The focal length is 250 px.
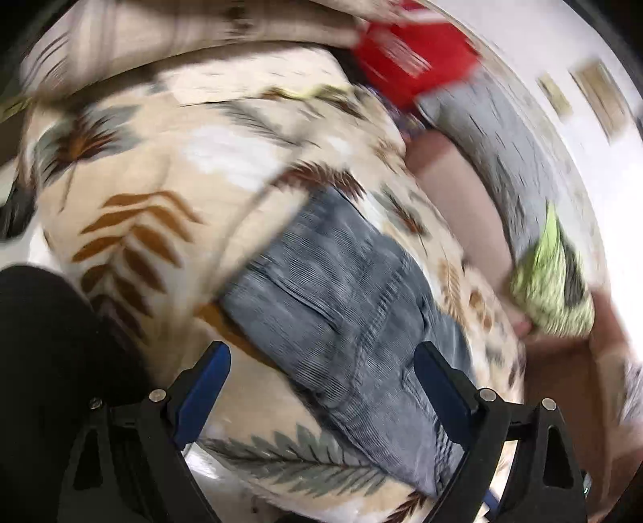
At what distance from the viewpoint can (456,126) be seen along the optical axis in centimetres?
52.6

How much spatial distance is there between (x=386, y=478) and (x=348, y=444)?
65mm

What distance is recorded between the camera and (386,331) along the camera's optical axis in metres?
0.20

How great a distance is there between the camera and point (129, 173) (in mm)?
135

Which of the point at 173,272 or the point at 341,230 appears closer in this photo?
the point at 173,272

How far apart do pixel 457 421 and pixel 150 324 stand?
0.16m

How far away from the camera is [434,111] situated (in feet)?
1.75

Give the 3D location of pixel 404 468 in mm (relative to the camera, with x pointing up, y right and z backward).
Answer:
(-181, 79, -171)

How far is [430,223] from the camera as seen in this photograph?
487 millimetres

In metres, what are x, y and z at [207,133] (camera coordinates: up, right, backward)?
(0.136, -0.108, -0.190)

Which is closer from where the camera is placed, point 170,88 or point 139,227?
point 139,227

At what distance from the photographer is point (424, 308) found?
24.1 centimetres

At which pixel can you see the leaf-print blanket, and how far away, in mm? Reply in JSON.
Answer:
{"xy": [161, 169], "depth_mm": 151}

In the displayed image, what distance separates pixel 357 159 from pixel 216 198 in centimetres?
26.1

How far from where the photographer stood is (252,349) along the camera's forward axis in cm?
15.3

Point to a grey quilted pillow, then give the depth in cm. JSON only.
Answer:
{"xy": [502, 141], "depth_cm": 49.2}

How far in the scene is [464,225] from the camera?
634mm

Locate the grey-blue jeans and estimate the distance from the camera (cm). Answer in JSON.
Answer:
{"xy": [350, 314], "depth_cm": 18.2}

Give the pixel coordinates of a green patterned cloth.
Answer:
[551, 282]

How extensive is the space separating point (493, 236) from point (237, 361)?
0.76 meters

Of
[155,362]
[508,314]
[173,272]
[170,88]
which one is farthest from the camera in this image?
[508,314]
